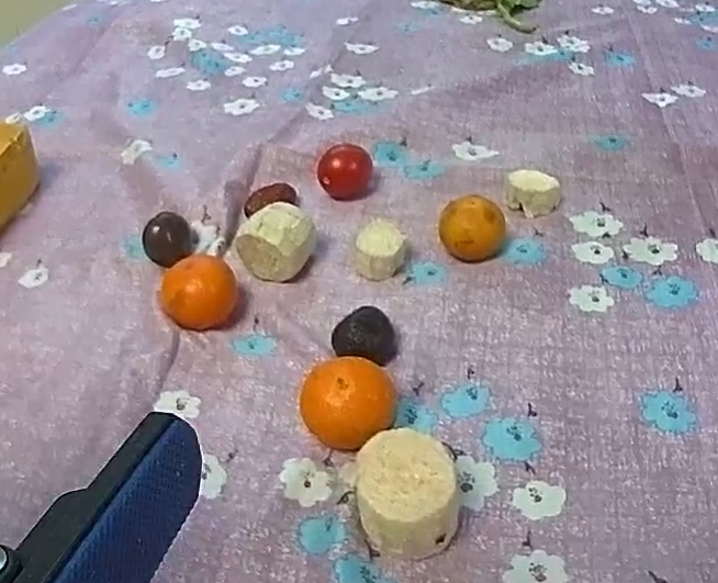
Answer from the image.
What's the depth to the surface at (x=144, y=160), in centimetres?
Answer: 41.7
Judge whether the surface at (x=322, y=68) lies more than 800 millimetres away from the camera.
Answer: No.
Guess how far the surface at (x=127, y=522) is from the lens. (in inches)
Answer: 3.6
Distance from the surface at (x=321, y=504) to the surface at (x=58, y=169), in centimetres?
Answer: 31.9
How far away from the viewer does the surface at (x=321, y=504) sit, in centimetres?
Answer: 23.4
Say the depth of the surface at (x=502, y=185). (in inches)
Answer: 14.5
